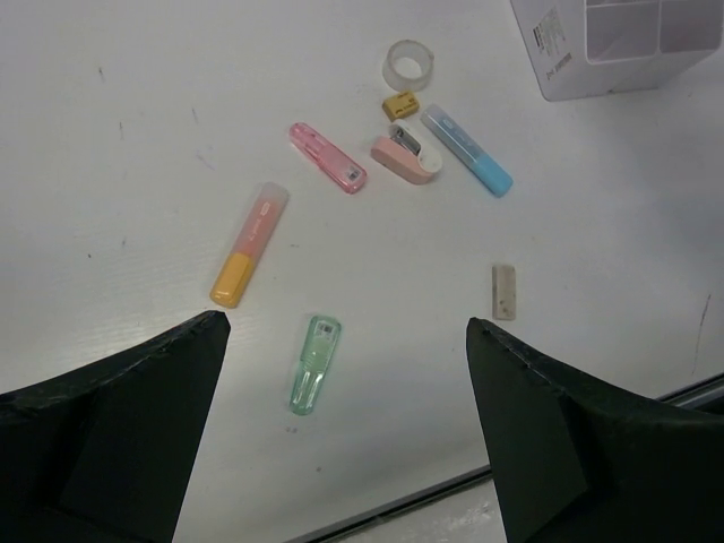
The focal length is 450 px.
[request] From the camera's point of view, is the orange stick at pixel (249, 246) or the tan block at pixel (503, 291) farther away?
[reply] The tan block
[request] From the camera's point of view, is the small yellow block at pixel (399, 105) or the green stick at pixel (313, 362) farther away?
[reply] The small yellow block
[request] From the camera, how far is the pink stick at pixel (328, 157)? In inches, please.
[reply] Around 16.4 in
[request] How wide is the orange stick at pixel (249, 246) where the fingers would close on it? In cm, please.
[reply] Around 2.5 cm
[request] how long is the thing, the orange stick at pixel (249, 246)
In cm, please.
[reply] Around 11.8 cm
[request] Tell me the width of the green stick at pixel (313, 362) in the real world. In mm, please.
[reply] Around 25 mm
